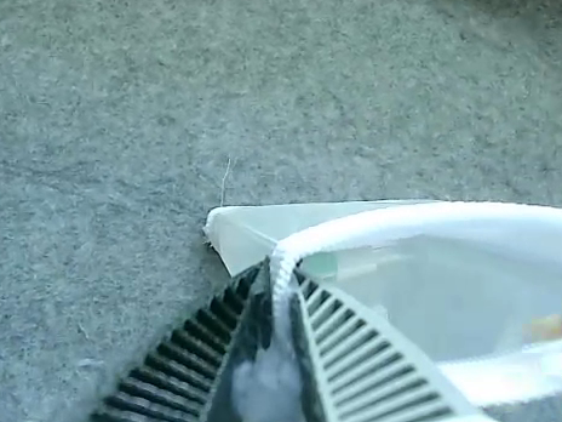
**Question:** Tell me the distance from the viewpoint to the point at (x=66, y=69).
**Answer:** 37.1 cm

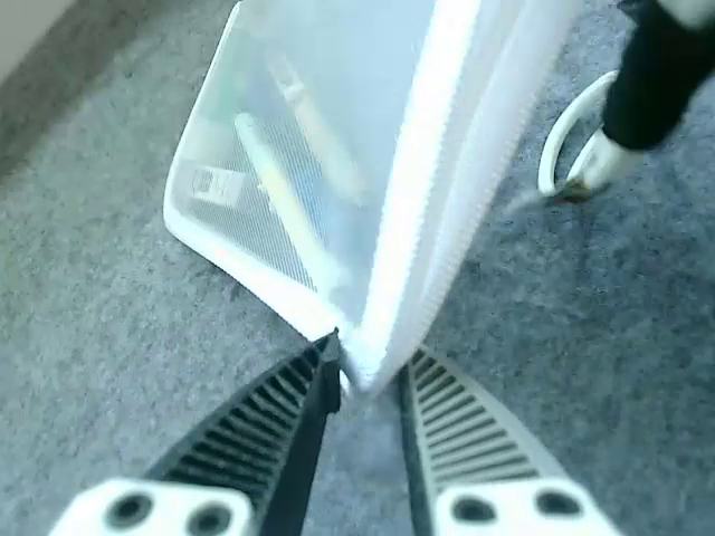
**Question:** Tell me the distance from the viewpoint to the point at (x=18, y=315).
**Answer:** 30.4 cm

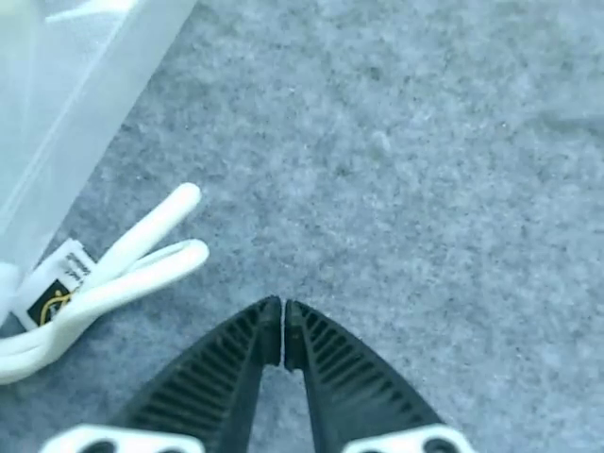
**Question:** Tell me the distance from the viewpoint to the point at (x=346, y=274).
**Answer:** 14.1 cm

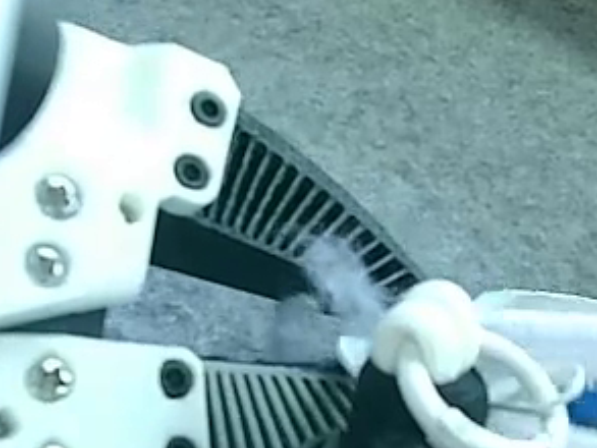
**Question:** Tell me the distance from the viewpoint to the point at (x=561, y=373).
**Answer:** 13.2 cm

